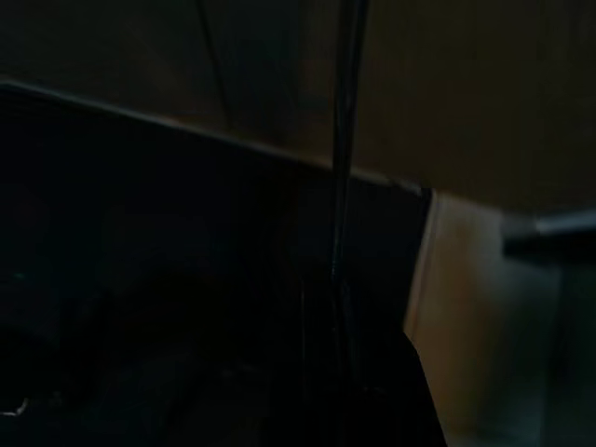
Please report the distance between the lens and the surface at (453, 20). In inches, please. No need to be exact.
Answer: 10 inches.
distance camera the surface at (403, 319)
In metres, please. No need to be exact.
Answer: 0.67 metres.
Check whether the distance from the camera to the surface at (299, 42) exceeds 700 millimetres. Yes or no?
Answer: No.
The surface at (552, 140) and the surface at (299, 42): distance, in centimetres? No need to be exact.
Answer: 27 centimetres.
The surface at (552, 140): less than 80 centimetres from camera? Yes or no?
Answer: Yes.
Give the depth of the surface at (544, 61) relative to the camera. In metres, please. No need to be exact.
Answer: 0.27 metres.
